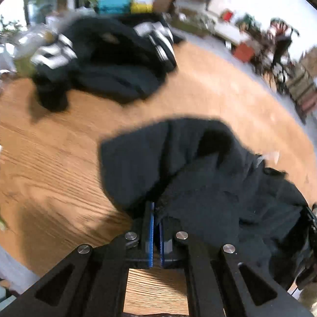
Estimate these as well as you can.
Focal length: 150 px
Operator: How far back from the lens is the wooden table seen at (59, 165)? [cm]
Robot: About 17.8 cm
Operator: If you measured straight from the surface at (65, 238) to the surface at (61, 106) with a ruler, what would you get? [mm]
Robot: About 213 mm
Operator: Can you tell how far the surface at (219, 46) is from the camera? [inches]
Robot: About 60.1 in
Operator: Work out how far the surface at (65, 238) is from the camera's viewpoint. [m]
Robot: About 0.146 m
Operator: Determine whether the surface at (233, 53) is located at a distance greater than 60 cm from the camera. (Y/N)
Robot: Y
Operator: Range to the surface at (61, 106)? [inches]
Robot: About 8.3 in
